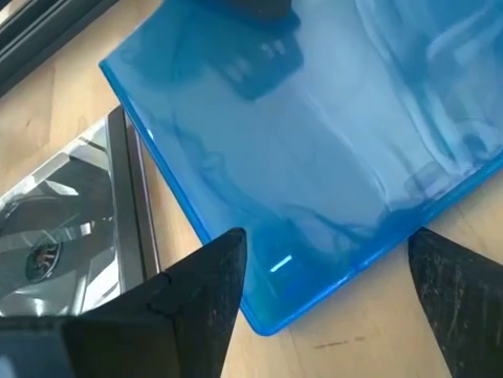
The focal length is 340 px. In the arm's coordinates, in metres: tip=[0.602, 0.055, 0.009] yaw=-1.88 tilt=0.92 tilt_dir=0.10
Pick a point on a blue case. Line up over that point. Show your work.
Blue case: pixel (329, 117)
Going straight down, the gripper lands at: (340, 249)
Gap right in the picture ≈ 0.001 m
Gap up in the picture ≈ 0.051 m
Picture right, in the arm's axes = (cos(yaw), sin(yaw)) = (cos(-1.88), sin(-1.88)) = (-0.304, -0.953)
Picture up, in the arm's axes = (-sin(yaw), cos(yaw)) = (0.953, -0.304)
Move = gap right · picture right + gap up · picture up = 0.001 · (-0.304, -0.953) + 0.051 · (0.953, -0.304) = (0.048, -0.016) m
Goal = tip + move = (0.602, 0.055) + (0.048, -0.016) = (0.650, 0.039) m
Distance to move = √(0.048² + (-0.016)²) = 0.051 m
Lined up to begin with (within 0.02 m)? 0.051 ≥ 0.02, so no
